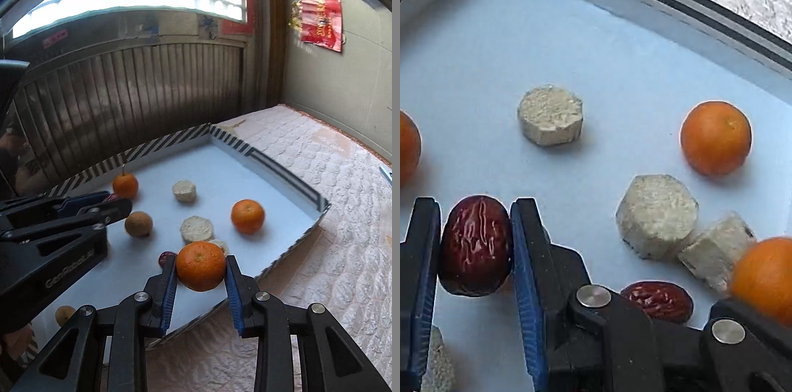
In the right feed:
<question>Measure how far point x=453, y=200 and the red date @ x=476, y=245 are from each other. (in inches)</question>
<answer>2.6 in</answer>
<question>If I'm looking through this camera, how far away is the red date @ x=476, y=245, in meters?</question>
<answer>0.108 m</answer>
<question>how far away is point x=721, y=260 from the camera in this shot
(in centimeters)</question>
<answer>16.2 cm</answer>
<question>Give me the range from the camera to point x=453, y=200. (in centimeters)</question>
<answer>16.8 cm</answer>
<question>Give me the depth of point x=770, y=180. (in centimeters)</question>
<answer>22.0 cm</answer>
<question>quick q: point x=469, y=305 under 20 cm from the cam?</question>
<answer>Yep</answer>
